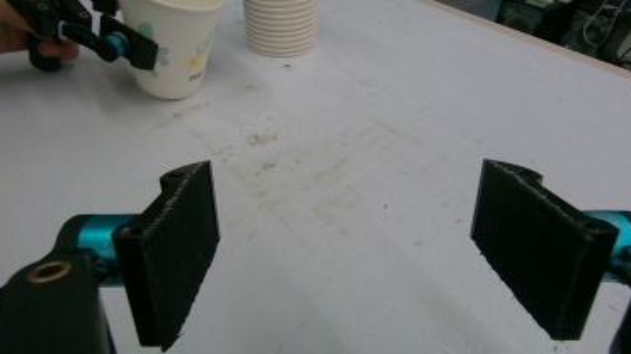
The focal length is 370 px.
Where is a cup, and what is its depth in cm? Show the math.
Location: (279, 19)
Edge pixels: (247, 28), (315, 28)
Size in pixels = 315 − 247 = 68 px
Actual size ≈ 6.6 cm
Depth = focal length × actual size / size in pixels = 370 × 6.6 / 68 = 35.9 cm
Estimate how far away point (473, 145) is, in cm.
27.3
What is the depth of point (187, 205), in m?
0.094
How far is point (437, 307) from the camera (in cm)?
18.2
